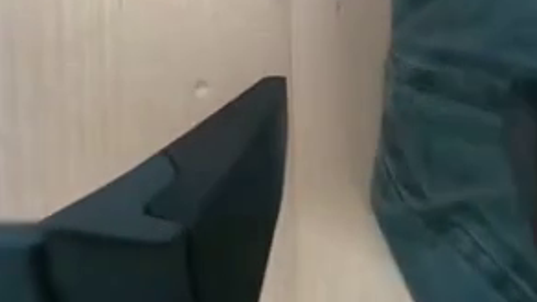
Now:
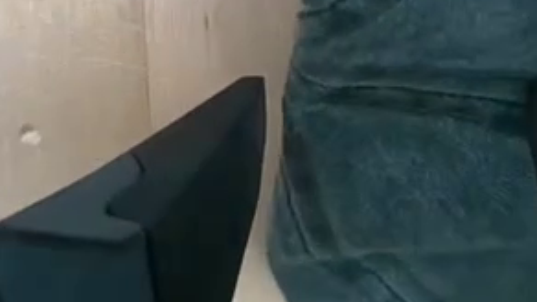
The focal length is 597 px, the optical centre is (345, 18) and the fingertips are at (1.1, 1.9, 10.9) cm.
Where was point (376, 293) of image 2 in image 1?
[462, 243]
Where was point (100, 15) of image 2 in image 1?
out of view
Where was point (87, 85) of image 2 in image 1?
[245, 53]
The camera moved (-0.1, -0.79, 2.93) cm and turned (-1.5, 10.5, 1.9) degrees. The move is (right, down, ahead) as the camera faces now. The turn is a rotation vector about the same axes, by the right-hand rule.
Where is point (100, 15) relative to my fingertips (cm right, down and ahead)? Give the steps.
Same point in image 1: out of view, so can't triangulate
Depth by eye ≈ 13.0 cm
Right of the camera = (x - centre x) × depth / focal length = (100 - 345) × 13.0 / 597 = -5.3 cm
Down from the camera = (y - centre y) × depth / focal length = (15 - 18) × 13.0 / 597 = -0.1 cm
From the fingertips = (right, down, depth) - fingertips = (-5.3, -0.1, 13.0) - (1.1, 1.9, 10.9) = (-6.4, -2.0, 2.1) cm
Is that point where the fingertips would close? no
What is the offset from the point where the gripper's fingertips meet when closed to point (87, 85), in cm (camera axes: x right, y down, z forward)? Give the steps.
Same point in image 1: (245, 53)
Lens distortion: small
With the camera's turn undone = (245, 53) rotated by (1.5, -10.5, -1.9) degrees = (129, 44)
Disparity in x = 129 - 87 = 42 px
Pixels from centre = 129 - 345 = -216 px
Depth = (focal length × move right - pixels from centre × move ahead) / disparity = (597 × (-0.1) - (-216) × 2.93) / 42 = (-59.7 - (-632.88)) / 42 = 573.18 / 42 = 13.6 cm
Right of the camera = (x - centre x) × depth / focal length = (87 - 345) × 13.6 / 597 = -5.9 cm
Down from the camera = (y - centre y) × depth / focal length = (85 - 18) × 13.6 / 597 = 1.5 cm
From the fingertips = (right, down, depth) - fingertips = (-5.9, 1.5, 13.6) - (1.1, 1.9, 10.9) = (-7.0, -0.4, 2.7) cm
Is that point where the fingertips would close? no
